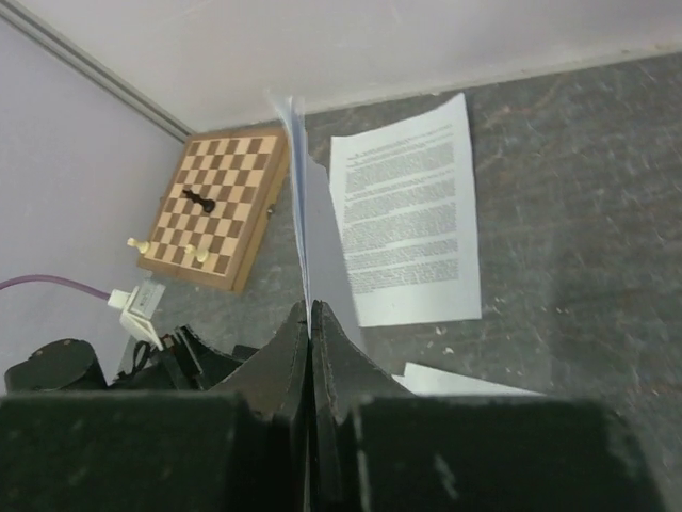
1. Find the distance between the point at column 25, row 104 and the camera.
28.6 in
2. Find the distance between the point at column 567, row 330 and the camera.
17.9 in
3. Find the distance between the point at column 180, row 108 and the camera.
35.2 in
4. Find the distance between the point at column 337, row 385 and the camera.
3.1 in
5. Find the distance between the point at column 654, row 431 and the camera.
15.5 in
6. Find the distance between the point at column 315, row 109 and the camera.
30.6 in
